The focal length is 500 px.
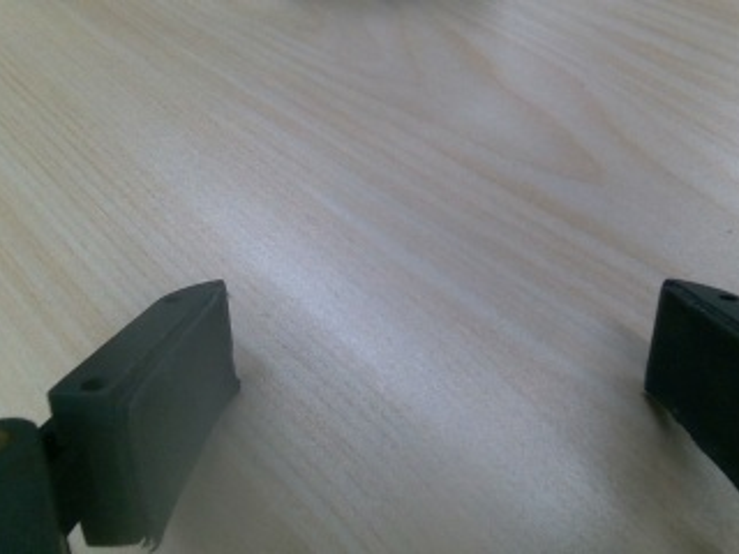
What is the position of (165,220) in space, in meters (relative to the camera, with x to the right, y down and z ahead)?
(-0.048, -0.013, 0.121)

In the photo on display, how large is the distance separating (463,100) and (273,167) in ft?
0.178

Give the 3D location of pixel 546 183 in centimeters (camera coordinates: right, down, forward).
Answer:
(4.3, -2.3, 12.1)

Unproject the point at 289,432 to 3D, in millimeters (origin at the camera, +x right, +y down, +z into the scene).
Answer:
(-15, 30, 97)

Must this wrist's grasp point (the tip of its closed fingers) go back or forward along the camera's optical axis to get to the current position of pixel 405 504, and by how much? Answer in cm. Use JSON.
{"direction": "back", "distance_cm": 2.2}

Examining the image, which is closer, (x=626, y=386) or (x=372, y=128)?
(x=626, y=386)

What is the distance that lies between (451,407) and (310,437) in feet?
0.091

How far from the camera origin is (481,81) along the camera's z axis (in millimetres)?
138

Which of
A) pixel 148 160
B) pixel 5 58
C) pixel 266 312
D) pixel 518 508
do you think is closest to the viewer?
pixel 518 508

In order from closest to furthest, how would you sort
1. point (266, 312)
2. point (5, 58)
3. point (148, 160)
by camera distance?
point (266, 312), point (148, 160), point (5, 58)

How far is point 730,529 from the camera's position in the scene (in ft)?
0.249

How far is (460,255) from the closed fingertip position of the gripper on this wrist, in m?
0.013

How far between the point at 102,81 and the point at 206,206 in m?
0.058

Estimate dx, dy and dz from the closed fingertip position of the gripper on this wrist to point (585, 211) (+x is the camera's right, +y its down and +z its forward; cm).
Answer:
(3.7, -2.2, 0.4)

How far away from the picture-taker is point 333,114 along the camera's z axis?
13.5cm

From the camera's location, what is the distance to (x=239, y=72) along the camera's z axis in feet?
0.475

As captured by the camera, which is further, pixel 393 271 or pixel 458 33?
pixel 458 33

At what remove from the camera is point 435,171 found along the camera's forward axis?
0.408 feet

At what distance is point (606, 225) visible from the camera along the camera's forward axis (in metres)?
0.114

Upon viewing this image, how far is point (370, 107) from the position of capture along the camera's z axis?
13.6 cm

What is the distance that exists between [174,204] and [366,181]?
0.047 meters

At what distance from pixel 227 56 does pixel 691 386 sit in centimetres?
14.3

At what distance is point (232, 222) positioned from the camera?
0.120 meters

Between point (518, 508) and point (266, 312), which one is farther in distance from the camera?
point (266, 312)

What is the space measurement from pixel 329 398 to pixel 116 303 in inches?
2.04

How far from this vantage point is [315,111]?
13.6 centimetres

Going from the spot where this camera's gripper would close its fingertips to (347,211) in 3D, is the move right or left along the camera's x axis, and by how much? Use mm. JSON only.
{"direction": "left", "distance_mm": 19}
